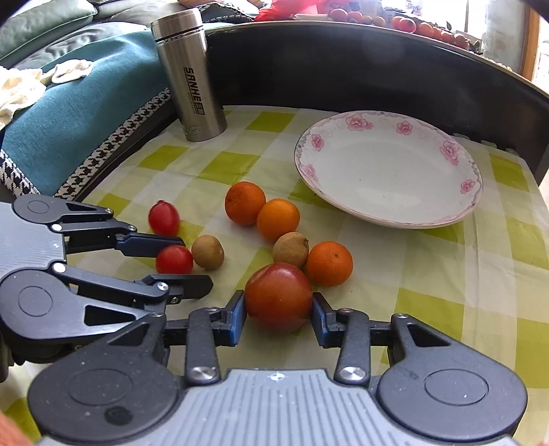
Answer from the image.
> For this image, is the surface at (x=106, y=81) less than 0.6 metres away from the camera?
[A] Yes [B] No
[A] Yes
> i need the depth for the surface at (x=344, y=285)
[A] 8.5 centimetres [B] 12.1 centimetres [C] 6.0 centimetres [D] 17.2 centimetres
[D] 17.2 centimetres
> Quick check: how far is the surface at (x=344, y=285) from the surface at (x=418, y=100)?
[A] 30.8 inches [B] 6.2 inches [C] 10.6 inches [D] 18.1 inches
[C] 10.6 inches
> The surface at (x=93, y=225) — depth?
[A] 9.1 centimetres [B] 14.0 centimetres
[B] 14.0 centimetres
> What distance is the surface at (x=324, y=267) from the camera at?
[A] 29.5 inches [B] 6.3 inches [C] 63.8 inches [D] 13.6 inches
[B] 6.3 inches
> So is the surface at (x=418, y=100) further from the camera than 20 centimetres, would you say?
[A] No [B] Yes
[B] Yes
